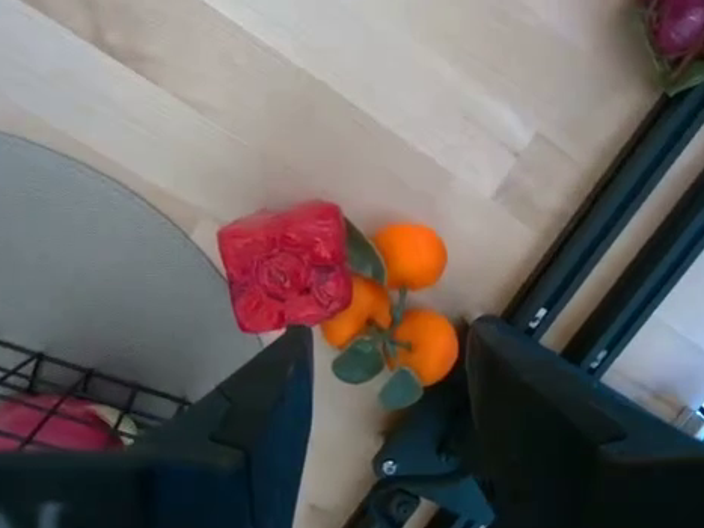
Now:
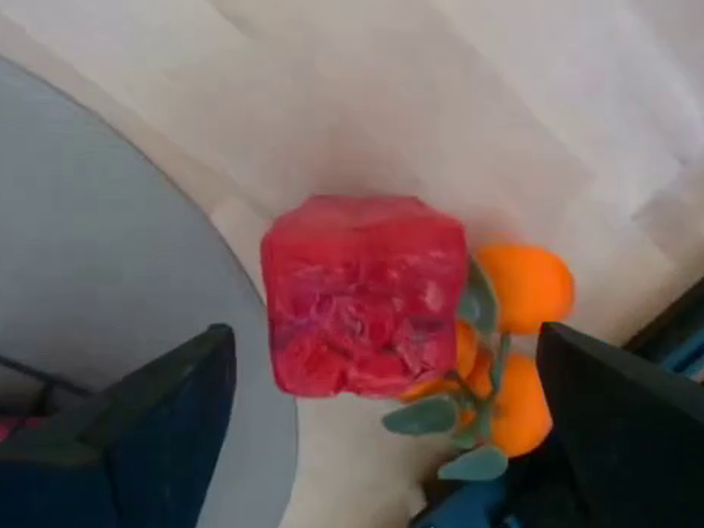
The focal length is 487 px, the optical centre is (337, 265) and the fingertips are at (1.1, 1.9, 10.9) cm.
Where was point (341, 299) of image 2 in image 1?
[269, 261]
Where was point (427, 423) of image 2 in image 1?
[365, 369]
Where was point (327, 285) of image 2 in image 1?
[259, 253]
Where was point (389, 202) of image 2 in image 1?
[306, 206]
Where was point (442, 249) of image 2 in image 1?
[326, 220]
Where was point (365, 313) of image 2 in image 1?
[285, 267]
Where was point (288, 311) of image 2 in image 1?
[238, 273]
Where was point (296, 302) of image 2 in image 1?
[242, 267]
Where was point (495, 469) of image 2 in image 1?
[414, 394]
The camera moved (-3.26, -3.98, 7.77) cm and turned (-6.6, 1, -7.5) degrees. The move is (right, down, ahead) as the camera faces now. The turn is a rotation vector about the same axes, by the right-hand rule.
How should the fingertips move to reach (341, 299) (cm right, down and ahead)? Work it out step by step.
Match in image 1: (269, 261)
Lens distortion: small
With the camera's turn undone = (269, 261) rotated by (6.6, -1, 7.5) degrees = (265, 195)
Shift in y = 195 − 299 = -104 px
Pixels from centre = 195 − 265 = -70 px
Depth = (focal length × move down − pixels from centre × move ahead) ÷ shift = (487 × (-3.98) − (-70) × 7.77) ÷ (-104) = (-1938.26 − (-543.9)) ÷ (-104) = -1394.36 ÷ (-104) = 13.4 cm
Right of the camera = (x − centre x) × depth ÷ focal length = (341 − 337) × 13.4 ÷ 487 = 0.1 cm
Down from the camera = (y − centre y) × depth ÷ focal length = (299 − 265) × 13.4 ÷ 487 = 0.9 cm
From the fingertips = (right, down, depth) − fingertips = (0.1, 0.9, 13.4) − (1.1, 1.9, 10.9) = (-1.0, -1.0, 2.5) cm
Between the fingers? no
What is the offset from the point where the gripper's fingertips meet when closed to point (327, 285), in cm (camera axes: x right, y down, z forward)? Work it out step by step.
Match in image 1: (259, 253)
Lens distortion: small
With the camera's turn undone = (259, 253) rotated by (6.6, -1, 7.5) degrees = (255, 186)
Shift in y = 186 − 285 = -99 px
Pixels from centre = 186 − 265 = -79 px
Depth = (focal length × move down − pixels from centre × move ahead) ÷ shift = (487 × (-3.98) − (-79) × 7.77) ÷ (-99) = (-1938.26 − (-613.83)) ÷ (-99) = -1324.43 ÷ (-99) = 13.4 cm
Right of the camera = (x − centre x) × depth ÷ focal length = (327 − 337) × 13.4 ÷ 487 = -0.3 cm
Down from the camera = (y − centre y) × depth ÷ focal length = (285 − 265) × 13.4 ÷ 487 = 0.6 cm
From the fingertips = (right, down, depth) − fingertips = (-0.3, 0.6, 13.4) − (1.1, 1.9, 10.9) = (-1.4, -1.3, 2.5) cm
Between the fingers? no
